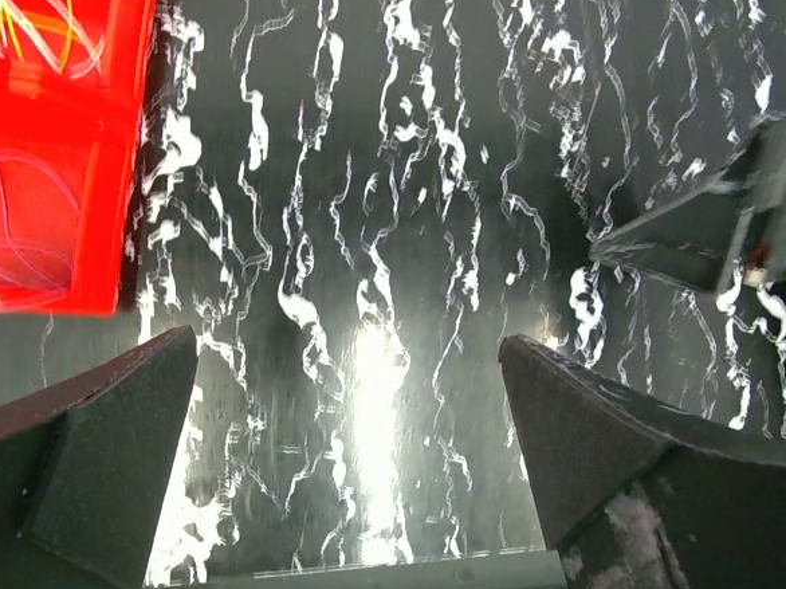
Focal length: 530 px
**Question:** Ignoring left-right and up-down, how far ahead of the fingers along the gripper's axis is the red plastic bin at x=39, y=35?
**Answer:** 0.261 meters.

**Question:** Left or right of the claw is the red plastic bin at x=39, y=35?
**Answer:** left

